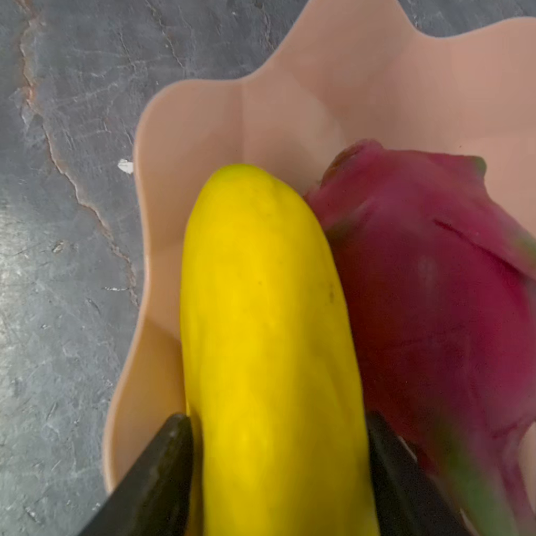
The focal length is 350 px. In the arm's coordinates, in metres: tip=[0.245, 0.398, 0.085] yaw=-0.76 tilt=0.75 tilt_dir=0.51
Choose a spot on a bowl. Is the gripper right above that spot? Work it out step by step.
Bowl: at (358, 76)
Going straight down, the gripper lands at: (271, 438)
Gap right in the picture ≈ 0.049 m
Gap up in the picture ≈ 0.132 m
Picture right, in the arm's axes = (cos(yaw), sin(yaw)) = (cos(-0.76), sin(-0.76)) = (0.725, -0.689)
Picture up, in the arm's axes = (-sin(yaw), cos(yaw)) = (0.689, 0.725)
Move = gap right · picture right + gap up · picture up = 0.049 · (0.725, -0.689) + 0.132 · (0.689, 0.725) = (0.126, 0.062) m
New position = tip + move = (0.245, 0.398) + (0.126, 0.062) = (0.371, 0.460) m
Distance to move = √(0.126² + 0.062²) = 0.140 m
Lined up (within 0.02 m)? 0.140 ≥ 0.02, so no
